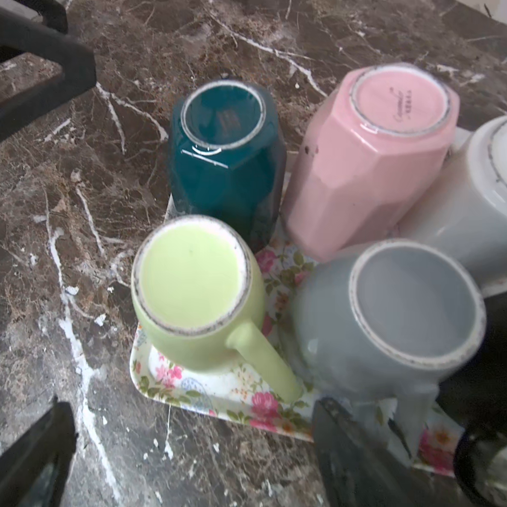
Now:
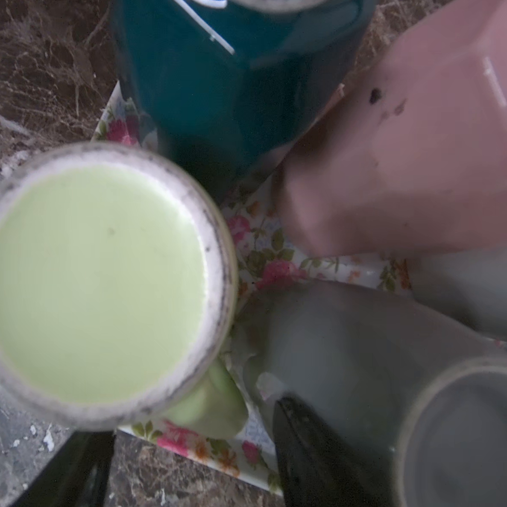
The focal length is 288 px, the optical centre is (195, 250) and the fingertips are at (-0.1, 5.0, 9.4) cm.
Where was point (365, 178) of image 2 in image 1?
[319, 190]
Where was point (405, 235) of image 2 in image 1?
[358, 211]
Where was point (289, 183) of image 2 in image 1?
[287, 220]
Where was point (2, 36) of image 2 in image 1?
[102, 196]
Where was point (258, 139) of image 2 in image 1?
[252, 198]
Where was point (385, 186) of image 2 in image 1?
[329, 188]
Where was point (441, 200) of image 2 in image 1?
[356, 181]
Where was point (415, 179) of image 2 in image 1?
[339, 177]
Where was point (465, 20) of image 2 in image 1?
[327, 106]
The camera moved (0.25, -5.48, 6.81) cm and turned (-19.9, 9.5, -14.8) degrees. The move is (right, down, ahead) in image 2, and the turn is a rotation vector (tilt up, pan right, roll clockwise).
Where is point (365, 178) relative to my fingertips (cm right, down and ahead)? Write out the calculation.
Same point in image 1: (319, 190)
Lens distortion: small
With the camera's turn undone = (319, 190) rotated by (19.9, -9.5, 14.8) degrees = (302, 113)
Parallax in y = 113 - 178 = -65 px
Pixels from centre = 113 - 250 = -137 px
Depth = (focal length × move down - pixels from centre × move ahead) / parallax = (288 × (-5.48) - (-137) × 6.81) / (-65) = (-1578.24 - (-932.97)) / (-65) = -645.27 / (-65) = 9.9 cm
Right of the camera ≈ 5.9 cm
Down from the camera ≈ -2.3 cm
From the fingertips = (right, down, depth) - fingertips = (5.9, -2.3, 9.9) - (-0.1, 5.0, 9.4) = (6.0, -7.3, 0.5) cm
Would the fingertips close on that exact spot? no
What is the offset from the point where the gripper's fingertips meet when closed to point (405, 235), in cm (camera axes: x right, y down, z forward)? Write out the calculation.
Same point in image 1: (358, 211)
Lens distortion: small
With the camera's turn undone = (358, 211) rotated by (19.9, -9.5, 14.8) degrees = (328, 148)
Parallax in y = 148 - 235 = -87 px
Pixels from centre = 148 - 250 = -102 px
Depth = (focal length × move down - pixels from centre × move ahead) / parallax = (288 × (-5.48) - (-102) × 6.81) / (-87) = (-1578.24 - (-694.62)) / (-87) = -883.62 / (-87) = 10.2 cm
Right of the camera = (x - centre x) × depth / focal length = (405 - 195) × 10.2 / 288 = 7.4 cm
Down from the camera = (y - centre y) × depth / focal length = (235 - 250) × 10.2 / 288 = -0.5 cm
From the fingertips = (right, down, depth) - fingertips = (7.4, -0.5, 10.2) - (-0.1, 5.0, 9.4) = (7.5, -5.5, 0.8) cm
Would the fingertips close on that exact spot? no
